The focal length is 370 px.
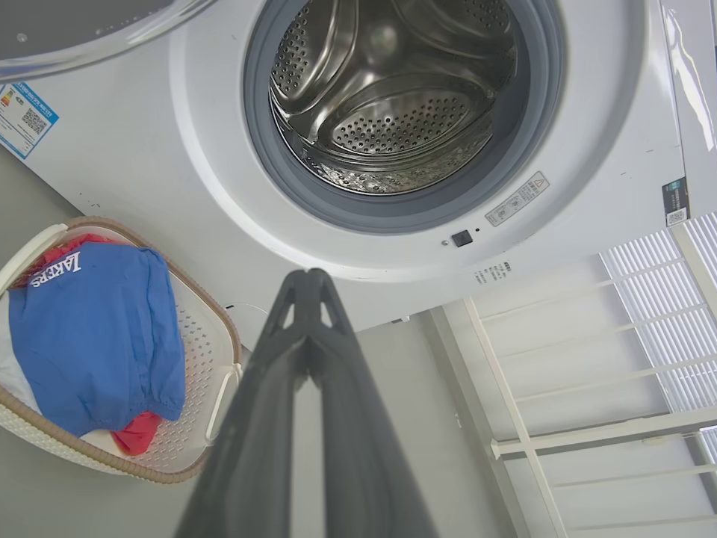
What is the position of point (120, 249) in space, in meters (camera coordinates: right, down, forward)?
(-0.294, -0.023, 0.419)

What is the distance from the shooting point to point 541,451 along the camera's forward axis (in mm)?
2010

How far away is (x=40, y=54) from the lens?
193 mm

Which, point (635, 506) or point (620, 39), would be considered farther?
point (635, 506)

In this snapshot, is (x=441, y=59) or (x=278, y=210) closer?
(x=278, y=210)

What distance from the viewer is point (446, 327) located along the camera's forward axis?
2.18 meters

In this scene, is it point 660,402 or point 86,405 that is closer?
point 86,405

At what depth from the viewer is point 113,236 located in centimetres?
42.7

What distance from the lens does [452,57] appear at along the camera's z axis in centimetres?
71.4

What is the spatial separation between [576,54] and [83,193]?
638 millimetres

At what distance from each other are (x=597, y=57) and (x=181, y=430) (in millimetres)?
652

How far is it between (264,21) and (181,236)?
320 mm

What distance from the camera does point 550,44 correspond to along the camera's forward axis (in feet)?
1.22

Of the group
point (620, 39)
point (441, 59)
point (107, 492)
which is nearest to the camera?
point (620, 39)

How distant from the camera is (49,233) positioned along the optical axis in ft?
1.11

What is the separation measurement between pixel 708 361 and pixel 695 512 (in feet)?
2.21

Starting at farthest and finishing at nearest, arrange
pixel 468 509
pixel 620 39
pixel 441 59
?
pixel 468 509 → pixel 441 59 → pixel 620 39

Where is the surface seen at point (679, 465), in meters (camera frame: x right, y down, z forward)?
(1.423, 0.876, 1.746)

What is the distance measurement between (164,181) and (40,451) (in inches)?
14.62

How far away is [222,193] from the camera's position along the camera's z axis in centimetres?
48.9

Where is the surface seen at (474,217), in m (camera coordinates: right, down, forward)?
(0.155, -0.070, 0.517)

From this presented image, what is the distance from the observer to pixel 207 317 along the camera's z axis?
537mm

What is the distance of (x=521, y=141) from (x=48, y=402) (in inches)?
23.95
